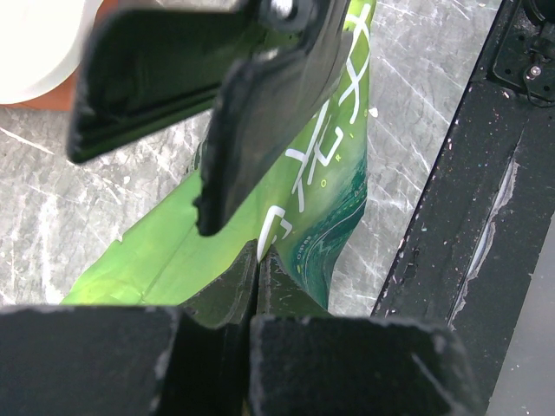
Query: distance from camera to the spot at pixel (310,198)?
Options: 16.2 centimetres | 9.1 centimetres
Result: 16.2 centimetres
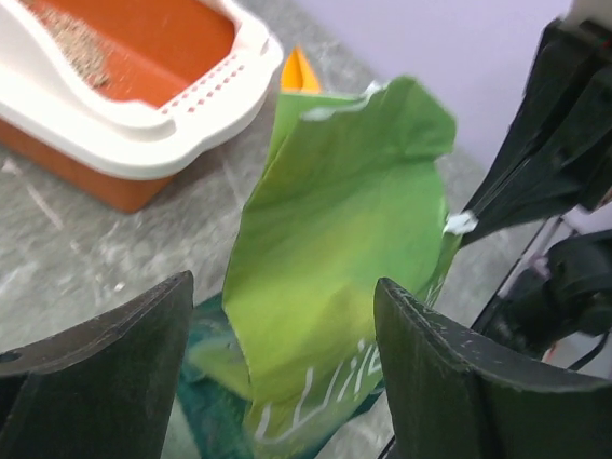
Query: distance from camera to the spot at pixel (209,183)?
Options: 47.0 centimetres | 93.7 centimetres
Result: 47.0 centimetres
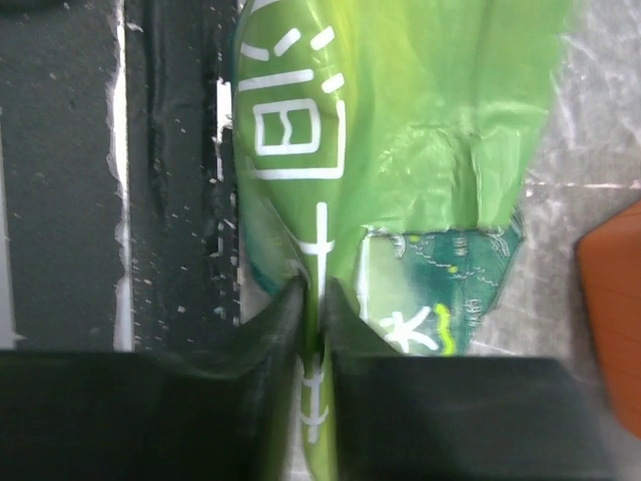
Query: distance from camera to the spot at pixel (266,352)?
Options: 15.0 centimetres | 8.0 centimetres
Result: 8.0 centimetres
